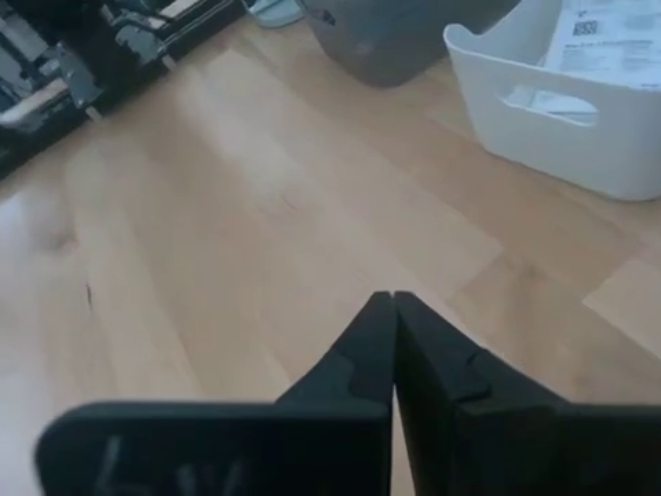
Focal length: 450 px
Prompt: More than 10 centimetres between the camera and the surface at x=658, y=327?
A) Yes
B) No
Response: A)

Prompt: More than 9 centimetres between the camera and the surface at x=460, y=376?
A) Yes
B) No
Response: B)

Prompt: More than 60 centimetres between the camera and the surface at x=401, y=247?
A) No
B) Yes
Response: A)

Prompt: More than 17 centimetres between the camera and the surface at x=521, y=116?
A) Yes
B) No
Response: A)

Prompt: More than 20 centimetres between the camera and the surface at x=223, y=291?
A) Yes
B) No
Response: A)

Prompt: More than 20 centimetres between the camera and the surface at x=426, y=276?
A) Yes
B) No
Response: A)

